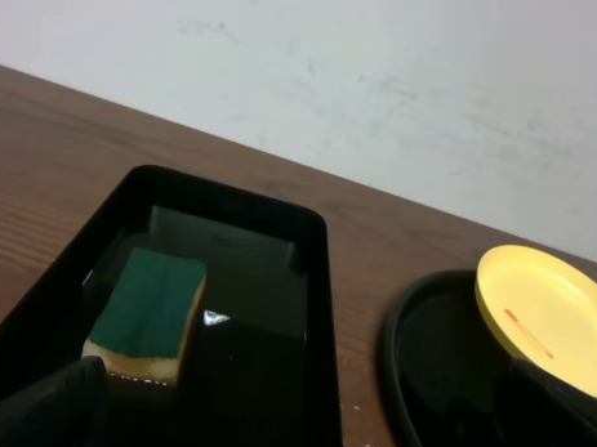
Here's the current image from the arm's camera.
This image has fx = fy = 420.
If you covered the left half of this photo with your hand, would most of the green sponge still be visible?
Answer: No
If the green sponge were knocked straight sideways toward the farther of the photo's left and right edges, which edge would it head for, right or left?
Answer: Right
